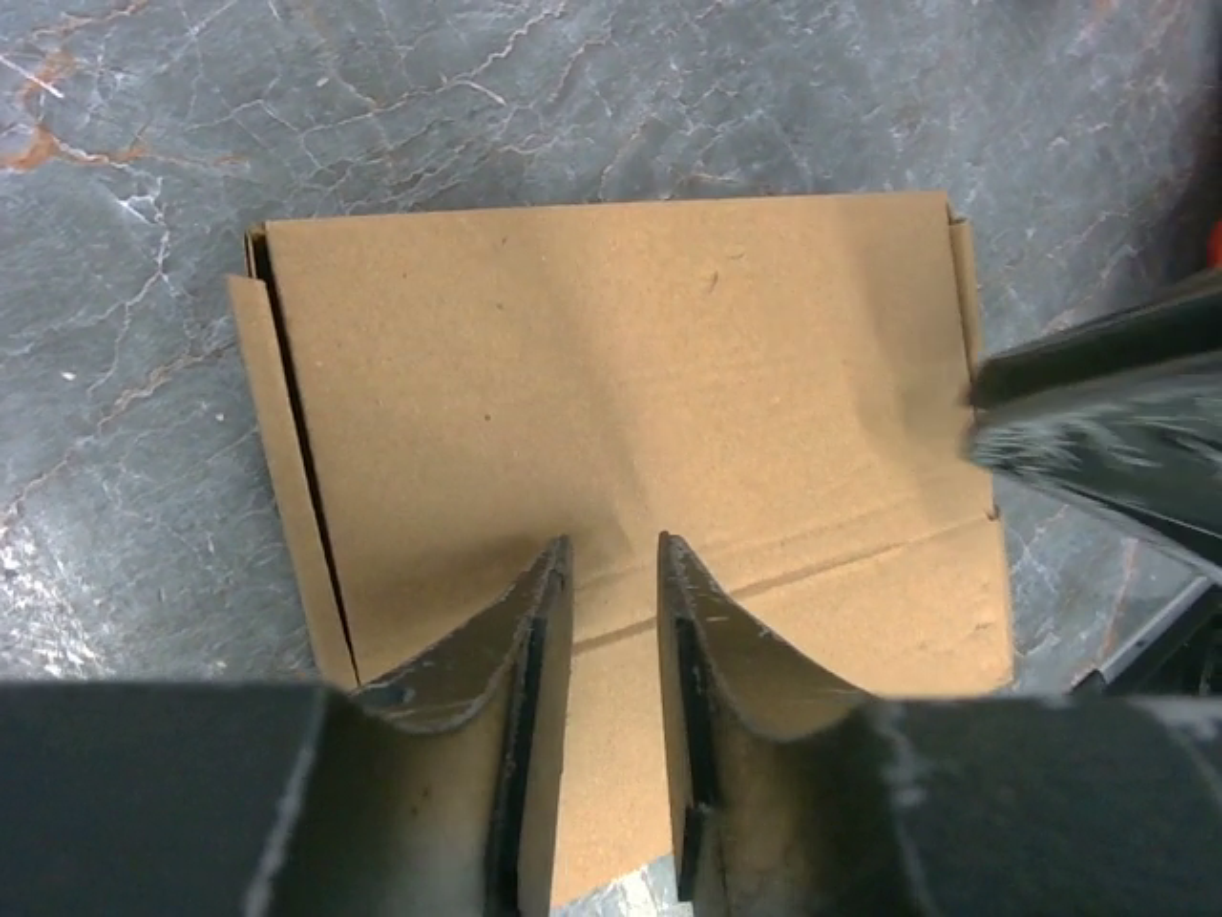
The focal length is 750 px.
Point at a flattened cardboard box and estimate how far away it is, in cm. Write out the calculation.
Position in the image: (631, 365)
Opposite edges: (593, 204), (662, 852)
Size in pixels = √((662 - 593)² + (852 - 204)²) = 652 px
Physical size ≈ 14.1 cm
Depth = focal length · physical size / size in pixels = 750 · 14.1 / 652 = 16.2 cm
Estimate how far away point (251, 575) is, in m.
0.173
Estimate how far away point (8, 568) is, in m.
0.152
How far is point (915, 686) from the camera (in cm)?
19.9
